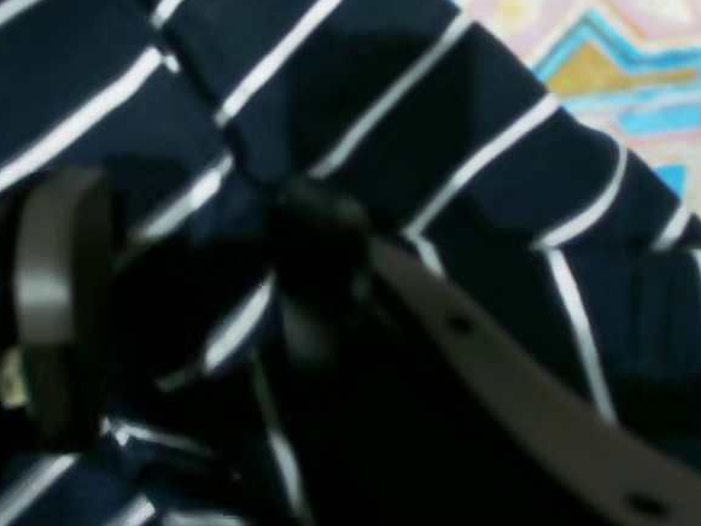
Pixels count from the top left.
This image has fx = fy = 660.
From the lens, the point at (465, 256) is about 0.148 m away.
From the lens, the point at (659, 504) is about 0.061 m away.
From the lens, the point at (529, 294) is about 0.151 m away.
From the lens, the point at (162, 101) is about 0.139 m away.
From the lens, the point at (515, 399) is about 0.072 m away.
From the lens, the point at (72, 512) is about 0.158 m away.
From where the picture was taken, the point at (509, 223) is about 0.151 m away.
The vector from the point at (529, 294) to the point at (509, 223) has a length of 0.015 m.
